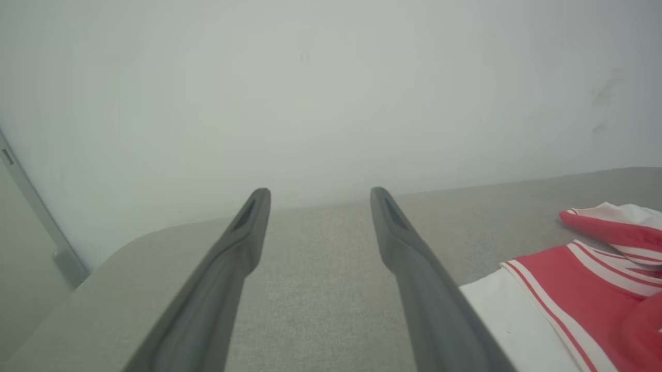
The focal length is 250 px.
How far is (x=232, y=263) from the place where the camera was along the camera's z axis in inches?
2.85

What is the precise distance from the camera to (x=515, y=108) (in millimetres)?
594

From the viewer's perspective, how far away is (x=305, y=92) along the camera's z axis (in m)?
0.55

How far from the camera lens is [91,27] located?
469 millimetres

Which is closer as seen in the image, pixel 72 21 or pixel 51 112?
pixel 72 21

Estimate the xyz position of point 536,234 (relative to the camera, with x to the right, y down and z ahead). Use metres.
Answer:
(0.269, 0.073, 0.317)

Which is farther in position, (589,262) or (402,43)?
(402,43)

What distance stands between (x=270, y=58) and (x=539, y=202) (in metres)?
0.55

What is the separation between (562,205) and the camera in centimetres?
36.7

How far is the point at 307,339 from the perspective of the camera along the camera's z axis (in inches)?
9.03

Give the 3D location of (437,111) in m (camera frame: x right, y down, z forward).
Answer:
(0.253, -0.157, 0.584)

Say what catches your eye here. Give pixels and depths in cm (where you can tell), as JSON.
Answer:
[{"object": "metal rail", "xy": [35, 207]}, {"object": "garment", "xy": [563, 290], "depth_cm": 23.4}]

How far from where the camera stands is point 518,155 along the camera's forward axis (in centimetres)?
64.2

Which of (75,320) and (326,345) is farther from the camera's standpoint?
(75,320)

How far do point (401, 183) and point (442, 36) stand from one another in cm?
34.4

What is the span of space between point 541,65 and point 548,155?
24.0 cm

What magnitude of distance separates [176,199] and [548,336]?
2.357ft

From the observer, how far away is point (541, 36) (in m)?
0.53
